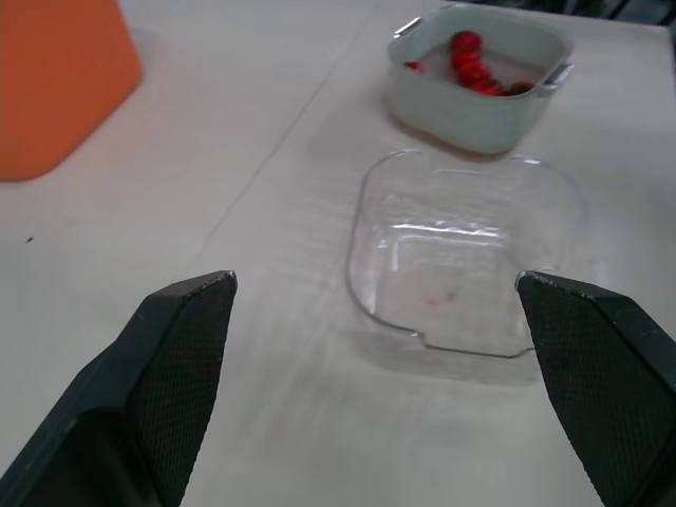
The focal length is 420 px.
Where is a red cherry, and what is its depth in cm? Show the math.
Location: (463, 39)
Edges: (451, 41), (481, 38)
Size in pixels = √((481 - 451)² + (41 - 38)²) = 30 px
Actual size ≈ 3.1 cm
Distance = focal length · actual size / size in pixels = 420 · 3.1 / 30 = 43.4 cm
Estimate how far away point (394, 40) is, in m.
0.41
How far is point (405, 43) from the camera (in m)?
0.43
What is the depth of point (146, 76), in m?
0.52
